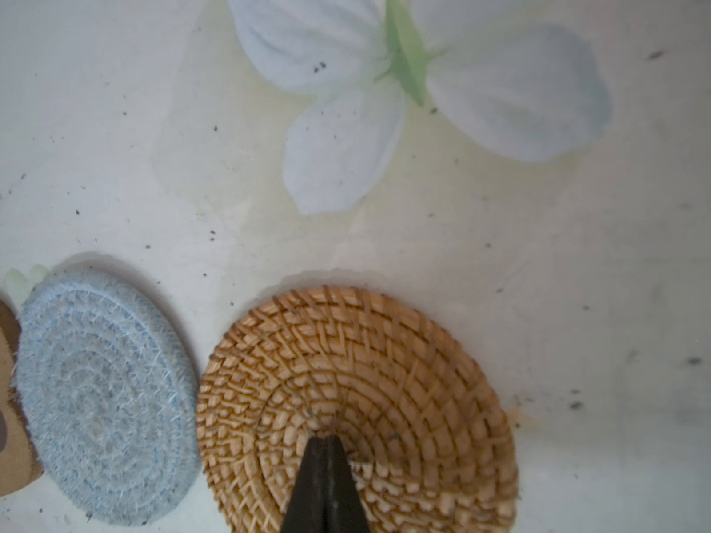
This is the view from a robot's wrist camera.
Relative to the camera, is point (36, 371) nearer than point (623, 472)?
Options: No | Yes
No
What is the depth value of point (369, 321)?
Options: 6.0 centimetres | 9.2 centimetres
9.2 centimetres
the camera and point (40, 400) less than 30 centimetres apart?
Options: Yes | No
Yes
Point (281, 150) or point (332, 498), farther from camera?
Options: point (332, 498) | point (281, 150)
point (281, 150)
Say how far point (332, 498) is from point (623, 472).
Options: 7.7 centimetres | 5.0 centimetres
7.7 centimetres
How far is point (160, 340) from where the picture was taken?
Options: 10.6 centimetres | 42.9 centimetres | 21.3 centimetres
10.6 centimetres
